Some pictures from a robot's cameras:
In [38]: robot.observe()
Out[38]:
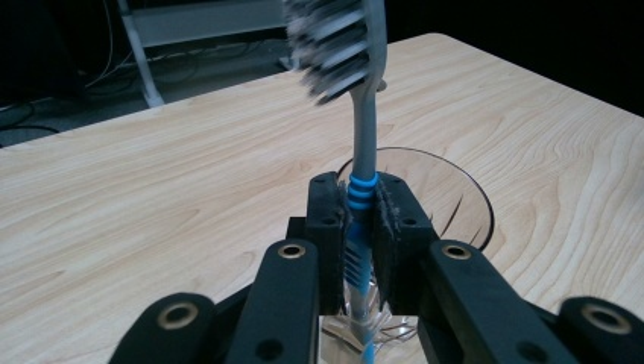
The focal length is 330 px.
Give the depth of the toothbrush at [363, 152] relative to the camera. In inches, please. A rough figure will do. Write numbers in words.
Three inches
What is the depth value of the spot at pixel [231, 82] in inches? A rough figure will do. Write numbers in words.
Sixty-eight inches
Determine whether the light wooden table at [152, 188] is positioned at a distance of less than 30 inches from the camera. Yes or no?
Yes
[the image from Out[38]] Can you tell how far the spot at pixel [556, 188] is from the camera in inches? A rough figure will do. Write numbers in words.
Thirteen inches
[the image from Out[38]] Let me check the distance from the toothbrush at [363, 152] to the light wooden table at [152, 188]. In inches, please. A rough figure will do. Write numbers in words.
Ten inches
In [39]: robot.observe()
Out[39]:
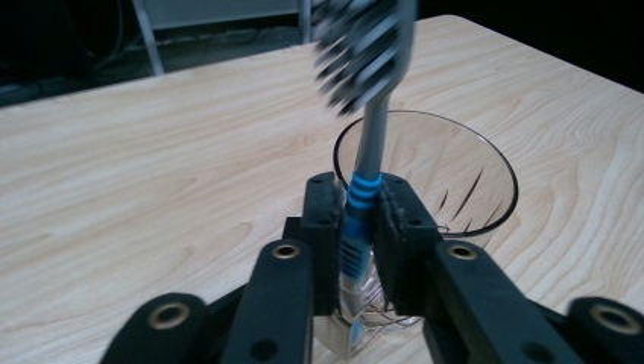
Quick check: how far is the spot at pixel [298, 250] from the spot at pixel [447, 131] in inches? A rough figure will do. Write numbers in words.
Five inches
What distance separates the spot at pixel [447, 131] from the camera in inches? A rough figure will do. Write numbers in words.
Six inches
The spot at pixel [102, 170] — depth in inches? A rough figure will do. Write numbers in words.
Ten inches
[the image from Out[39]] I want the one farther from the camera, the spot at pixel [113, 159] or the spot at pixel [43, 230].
The spot at pixel [113, 159]
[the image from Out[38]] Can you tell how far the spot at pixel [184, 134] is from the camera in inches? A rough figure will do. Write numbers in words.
Fourteen inches
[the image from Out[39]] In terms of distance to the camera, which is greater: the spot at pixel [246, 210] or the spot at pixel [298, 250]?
The spot at pixel [246, 210]
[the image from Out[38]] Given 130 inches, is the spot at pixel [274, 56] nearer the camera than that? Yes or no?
Yes
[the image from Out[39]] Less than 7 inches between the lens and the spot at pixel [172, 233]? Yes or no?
No
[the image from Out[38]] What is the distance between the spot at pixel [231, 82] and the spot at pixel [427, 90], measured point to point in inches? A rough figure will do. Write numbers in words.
Fifty-eight inches
